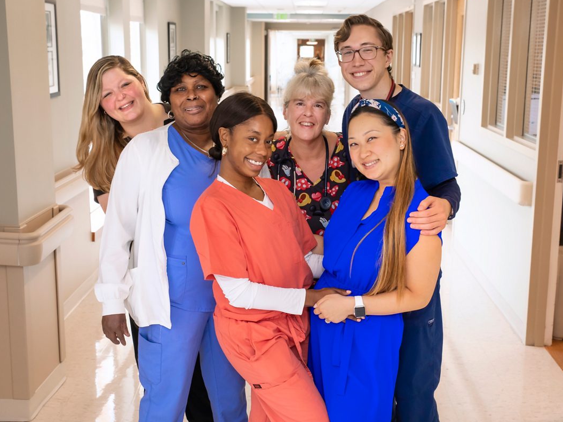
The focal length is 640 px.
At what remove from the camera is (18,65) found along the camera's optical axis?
2842 mm

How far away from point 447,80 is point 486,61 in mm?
2653

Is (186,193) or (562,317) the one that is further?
(562,317)

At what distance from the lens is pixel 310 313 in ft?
6.74

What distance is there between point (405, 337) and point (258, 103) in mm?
941

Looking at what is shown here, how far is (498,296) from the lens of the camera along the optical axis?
4603 millimetres

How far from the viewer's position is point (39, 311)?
122 inches

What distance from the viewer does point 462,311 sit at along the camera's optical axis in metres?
4.54

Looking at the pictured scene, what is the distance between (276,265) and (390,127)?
1.77 ft

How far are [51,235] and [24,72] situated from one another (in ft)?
2.48

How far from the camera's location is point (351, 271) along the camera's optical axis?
1.97m

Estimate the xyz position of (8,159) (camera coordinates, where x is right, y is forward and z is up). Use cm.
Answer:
(-120, 284, 23)

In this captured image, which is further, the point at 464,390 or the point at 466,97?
the point at 466,97

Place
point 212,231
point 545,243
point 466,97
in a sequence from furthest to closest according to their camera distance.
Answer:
point 466,97 → point 545,243 → point 212,231

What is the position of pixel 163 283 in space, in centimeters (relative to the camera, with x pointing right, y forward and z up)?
(-39, 214, -24)

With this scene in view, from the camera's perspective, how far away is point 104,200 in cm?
254

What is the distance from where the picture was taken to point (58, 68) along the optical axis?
452cm

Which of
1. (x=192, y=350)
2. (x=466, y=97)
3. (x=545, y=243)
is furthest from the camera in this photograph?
(x=466, y=97)

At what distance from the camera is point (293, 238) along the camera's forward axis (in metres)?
2.01

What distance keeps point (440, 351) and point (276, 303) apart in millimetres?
733

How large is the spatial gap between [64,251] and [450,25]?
17.9 feet

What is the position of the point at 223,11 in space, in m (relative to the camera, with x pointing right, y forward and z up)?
(-1.36, 15.05, 4.66)

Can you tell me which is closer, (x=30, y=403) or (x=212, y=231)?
(x=212, y=231)
